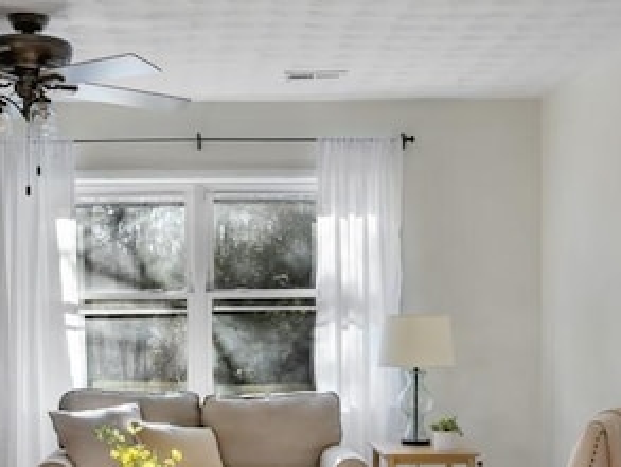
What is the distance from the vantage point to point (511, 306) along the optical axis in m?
6.22

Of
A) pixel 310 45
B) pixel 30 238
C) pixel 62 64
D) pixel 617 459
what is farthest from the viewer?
pixel 30 238

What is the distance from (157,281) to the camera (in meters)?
6.20

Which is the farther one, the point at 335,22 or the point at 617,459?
the point at 335,22

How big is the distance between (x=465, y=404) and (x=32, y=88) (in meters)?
3.19

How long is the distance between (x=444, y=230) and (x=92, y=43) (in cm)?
234

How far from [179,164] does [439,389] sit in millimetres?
1921

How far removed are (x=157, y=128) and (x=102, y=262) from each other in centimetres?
81

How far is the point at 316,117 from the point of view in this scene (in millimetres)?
6231

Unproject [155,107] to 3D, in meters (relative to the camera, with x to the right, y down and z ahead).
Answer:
(-0.65, -0.52, 4.61)

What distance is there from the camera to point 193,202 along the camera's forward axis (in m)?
6.23

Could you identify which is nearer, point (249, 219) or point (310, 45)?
point (310, 45)

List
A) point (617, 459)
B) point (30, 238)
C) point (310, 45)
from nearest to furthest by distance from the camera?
point (617, 459) < point (310, 45) < point (30, 238)

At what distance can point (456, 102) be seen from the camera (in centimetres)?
628

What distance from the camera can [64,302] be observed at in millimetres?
5940

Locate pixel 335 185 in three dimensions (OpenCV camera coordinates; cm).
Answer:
(14, -26, 611)

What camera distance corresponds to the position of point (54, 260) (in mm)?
5934

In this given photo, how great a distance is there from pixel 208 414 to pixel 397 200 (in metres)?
1.58

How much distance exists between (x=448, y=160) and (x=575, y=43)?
1351 millimetres

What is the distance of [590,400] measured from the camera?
5459 mm

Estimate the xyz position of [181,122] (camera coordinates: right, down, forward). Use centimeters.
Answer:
(-72, -62, 616)

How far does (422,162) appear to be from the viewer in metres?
6.24
